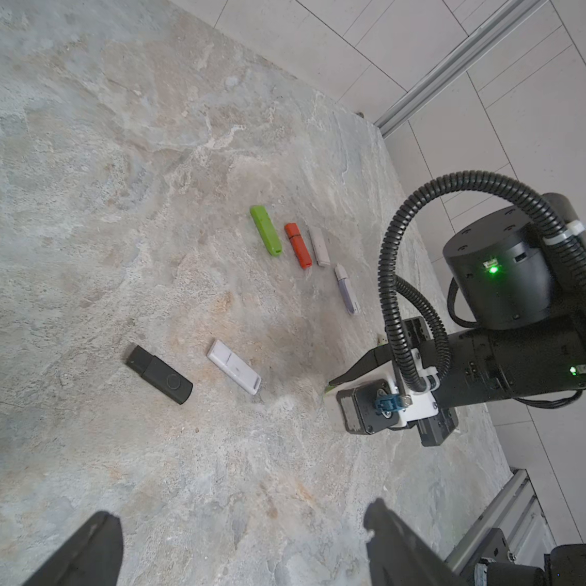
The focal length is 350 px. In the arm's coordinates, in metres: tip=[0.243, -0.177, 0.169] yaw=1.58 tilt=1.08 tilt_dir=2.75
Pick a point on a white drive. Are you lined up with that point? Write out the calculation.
White drive: pixel (233, 367)
Spot straight below the gripper: (90, 519)
Gap right in the picture ≈ 0.095 m
Gap up in the picture ≈ 0.108 m
Picture right, in the arm's axes = (cos(yaw), sin(yaw)) = (cos(1.58), sin(1.58)) = (-0.009, 1.000)
Picture up, in the arm's axes = (-sin(yaw), cos(yaw)) = (-1.000, -0.009)
Move = gap right · picture right + gap up · picture up = 0.095 · (-0.009, 1.000) + 0.108 · (-1.000, -0.009) = (-0.109, 0.094) m
New position = tip + move = (0.243, -0.177) + (-0.109, 0.094) = (0.134, -0.083) m
Distance to move = √((-0.109)² + 0.094²) = 0.144 m
Lined up (within 0.02 m)? 0.144 ≥ 0.02, so no
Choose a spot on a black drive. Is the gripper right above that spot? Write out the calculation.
Black drive: pixel (158, 373)
Spot straight below the gripper: (90, 519)
Gap right in the picture ≈ 0.028 m
Gap up in the picture ≈ 0.090 m
Picture right, in the arm's axes = (cos(yaw), sin(yaw)) = (cos(1.58), sin(1.58)) = (-0.009, 1.000)
Picture up, in the arm's axes = (-sin(yaw), cos(yaw)) = (-1.000, -0.009)
Move = gap right · picture right + gap up · picture up = 0.028 · (-0.009, 1.000) + 0.090 · (-1.000, -0.009) = (-0.090, 0.027) m
New position = tip + move = (0.243, -0.177) + (-0.090, 0.027) = (0.153, -0.150) m
Distance to move = √((-0.090)² + 0.027²) = 0.094 m
Lined up (within 0.02 m)? 0.094 ≥ 0.02, so no
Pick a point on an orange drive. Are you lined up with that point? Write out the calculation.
Orange drive: pixel (298, 246)
Spot straight below the gripper: (90, 519)
Gap right in the picture ≈ 0.179 m
Gap up in the picture ≈ 0.269 m
Picture right, in the arm's axes = (cos(yaw), sin(yaw)) = (cos(1.58), sin(1.58)) = (-0.009, 1.000)
Picture up, in the arm's axes = (-sin(yaw), cos(yaw)) = (-1.000, -0.009)
Move = gap right · picture right + gap up · picture up = 0.179 · (-0.009, 1.000) + 0.269 · (-1.000, -0.009) = (-0.271, 0.177) m
New position = tip + move = (0.243, -0.177) + (-0.271, 0.177) = (-0.028, 0.000) m
Distance to move = √((-0.271)² + 0.177²) = 0.324 m
Lined up (within 0.02 m)? 0.324 ≥ 0.02, so no
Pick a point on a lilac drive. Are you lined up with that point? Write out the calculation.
Lilac drive: pixel (347, 290)
Spot straight below the gripper: (90, 519)
Gap right in the picture ≈ 0.262 m
Gap up in the picture ≈ 0.243 m
Picture right, in the arm's axes = (cos(yaw), sin(yaw)) = (cos(1.58), sin(1.58)) = (-0.009, 1.000)
Picture up, in the arm's axes = (-sin(yaw), cos(yaw)) = (-1.000, -0.009)
Move = gap right · picture right + gap up · picture up = 0.262 · (-0.009, 1.000) + 0.243 · (-1.000, -0.009) = (-0.245, 0.260) m
New position = tip + move = (0.243, -0.177) + (-0.245, 0.260) = (-0.002, 0.083) m
Distance to move = √((-0.245)² + 0.260²) = 0.357 m
Lined up (within 0.02 m)? 0.357 ≥ 0.02, so no
